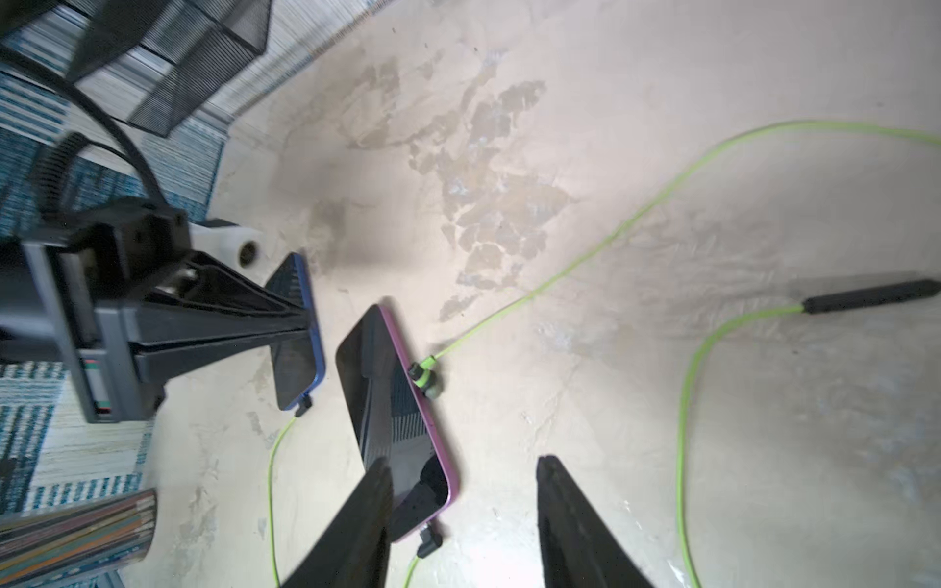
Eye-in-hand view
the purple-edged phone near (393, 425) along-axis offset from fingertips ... 11.1 centimetres.
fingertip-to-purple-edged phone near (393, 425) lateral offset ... Left: 5.3 centimetres.
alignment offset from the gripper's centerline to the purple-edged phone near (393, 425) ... Left: 5.3 centimetres and down: 10.1 centimetres.
